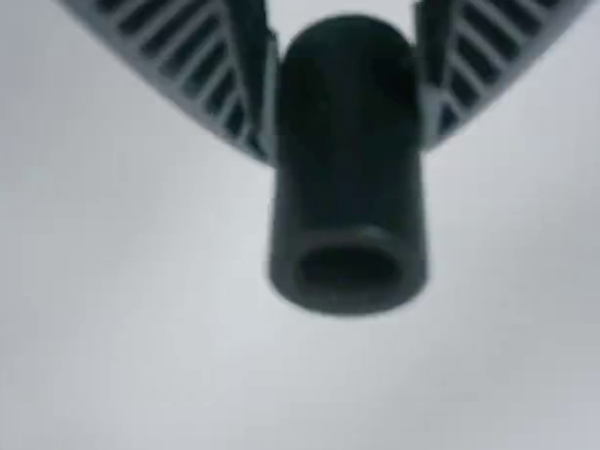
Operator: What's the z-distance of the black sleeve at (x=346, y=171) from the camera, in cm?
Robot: It's about 10.2 cm away.
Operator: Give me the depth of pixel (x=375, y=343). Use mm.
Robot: 239 mm from the camera.
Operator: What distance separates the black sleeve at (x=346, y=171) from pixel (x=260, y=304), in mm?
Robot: About 163 mm, straight-line.
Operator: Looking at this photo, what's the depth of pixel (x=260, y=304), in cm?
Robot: Estimated at 25.1 cm.
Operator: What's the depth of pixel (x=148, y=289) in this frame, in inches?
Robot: Looks like 10.1 in.
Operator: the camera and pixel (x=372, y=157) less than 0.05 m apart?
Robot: no
